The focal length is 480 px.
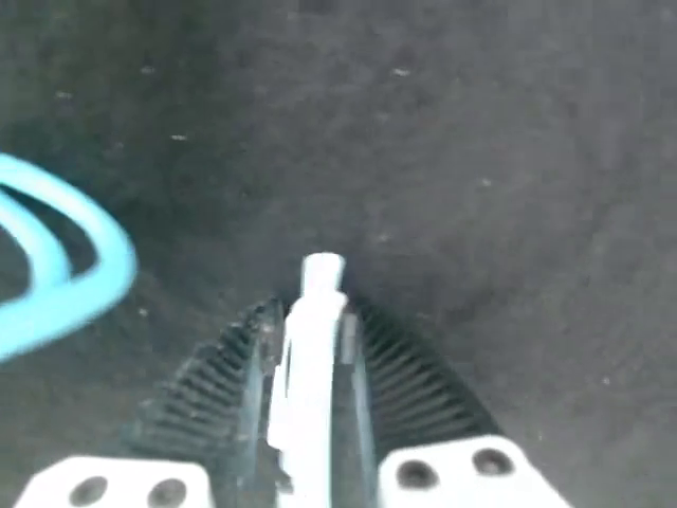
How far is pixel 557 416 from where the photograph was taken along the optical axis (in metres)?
0.13

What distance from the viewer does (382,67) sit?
93mm

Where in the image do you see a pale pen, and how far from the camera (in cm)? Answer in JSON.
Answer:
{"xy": [312, 361], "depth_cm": 11.8}

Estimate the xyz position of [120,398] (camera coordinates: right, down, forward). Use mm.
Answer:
(-59, 38, 125)

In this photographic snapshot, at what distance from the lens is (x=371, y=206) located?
0.10m

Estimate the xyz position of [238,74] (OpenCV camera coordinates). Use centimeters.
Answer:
(-2.1, -3.5, 9.4)

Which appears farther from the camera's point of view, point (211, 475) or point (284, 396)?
point (284, 396)

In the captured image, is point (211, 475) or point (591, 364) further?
point (591, 364)

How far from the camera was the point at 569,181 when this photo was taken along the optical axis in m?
0.10

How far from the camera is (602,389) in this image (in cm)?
12.6

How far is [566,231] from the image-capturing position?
108 mm

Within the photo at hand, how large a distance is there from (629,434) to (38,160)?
0.16 metres

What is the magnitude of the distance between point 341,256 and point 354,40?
4.5cm

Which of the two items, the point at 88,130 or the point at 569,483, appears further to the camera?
the point at 569,483

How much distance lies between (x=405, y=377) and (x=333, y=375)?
0.106 ft

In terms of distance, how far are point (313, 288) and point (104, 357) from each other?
0.06m

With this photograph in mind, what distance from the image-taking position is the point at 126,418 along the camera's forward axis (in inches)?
5.01

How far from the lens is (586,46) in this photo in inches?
3.61
